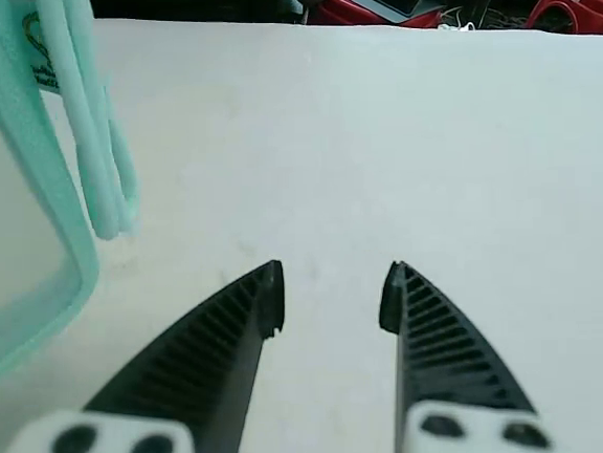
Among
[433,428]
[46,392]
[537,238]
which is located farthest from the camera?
[537,238]

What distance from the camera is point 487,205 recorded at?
329 mm

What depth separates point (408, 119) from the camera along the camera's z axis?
1.288ft

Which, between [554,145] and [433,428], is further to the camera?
[554,145]

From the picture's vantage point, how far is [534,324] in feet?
0.860

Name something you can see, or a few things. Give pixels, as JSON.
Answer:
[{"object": "pouch", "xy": [14, 178]}]

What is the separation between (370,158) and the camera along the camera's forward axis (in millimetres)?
348

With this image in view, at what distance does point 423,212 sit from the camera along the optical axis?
12.42 inches

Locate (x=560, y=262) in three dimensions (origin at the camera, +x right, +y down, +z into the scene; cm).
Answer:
(16.6, 2.3, 29.8)

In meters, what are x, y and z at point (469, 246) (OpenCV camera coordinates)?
(0.107, 0.013, 0.298)

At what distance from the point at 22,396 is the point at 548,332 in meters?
0.261

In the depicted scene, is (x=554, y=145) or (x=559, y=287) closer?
(x=559, y=287)

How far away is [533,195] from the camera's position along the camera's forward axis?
34.2cm

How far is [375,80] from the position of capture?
0.429 m

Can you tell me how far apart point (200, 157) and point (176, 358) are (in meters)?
0.249

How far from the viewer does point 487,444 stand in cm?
7.9

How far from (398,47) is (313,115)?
164 mm

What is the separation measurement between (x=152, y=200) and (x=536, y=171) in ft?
0.933
